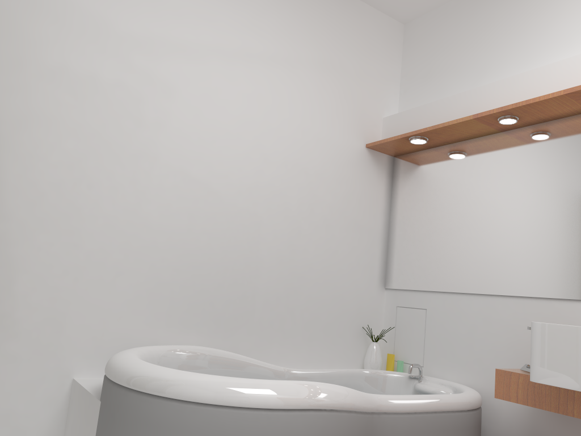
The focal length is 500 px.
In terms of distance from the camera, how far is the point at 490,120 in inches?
103

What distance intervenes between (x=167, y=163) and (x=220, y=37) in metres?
0.77

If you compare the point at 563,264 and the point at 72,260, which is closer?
the point at 72,260

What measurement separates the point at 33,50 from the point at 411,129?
210cm

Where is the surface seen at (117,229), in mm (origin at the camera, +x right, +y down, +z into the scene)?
(-795, 54, 2316)

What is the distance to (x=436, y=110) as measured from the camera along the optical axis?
300 cm

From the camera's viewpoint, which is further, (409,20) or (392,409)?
(409,20)

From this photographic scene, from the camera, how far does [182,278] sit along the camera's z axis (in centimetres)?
248

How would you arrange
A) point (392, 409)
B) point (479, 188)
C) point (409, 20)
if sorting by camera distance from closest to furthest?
point (392, 409), point (479, 188), point (409, 20)

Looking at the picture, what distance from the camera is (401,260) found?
10.5 feet

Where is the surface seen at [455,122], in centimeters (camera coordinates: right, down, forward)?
(88, -51, 269)

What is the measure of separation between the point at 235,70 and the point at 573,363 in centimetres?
208

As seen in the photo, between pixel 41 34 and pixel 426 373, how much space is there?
262cm

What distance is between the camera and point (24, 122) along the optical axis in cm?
213

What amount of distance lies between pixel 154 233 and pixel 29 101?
0.78 meters

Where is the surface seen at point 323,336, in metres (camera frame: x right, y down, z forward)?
(0.19, 0.69, 2.95)

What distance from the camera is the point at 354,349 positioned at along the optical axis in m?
3.08

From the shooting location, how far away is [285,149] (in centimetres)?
289

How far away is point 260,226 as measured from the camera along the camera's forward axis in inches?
109

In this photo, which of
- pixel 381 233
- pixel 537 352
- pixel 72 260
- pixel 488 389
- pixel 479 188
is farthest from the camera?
pixel 381 233

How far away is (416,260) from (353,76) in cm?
124

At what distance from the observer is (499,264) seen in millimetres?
2631

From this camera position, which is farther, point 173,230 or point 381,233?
point 381,233
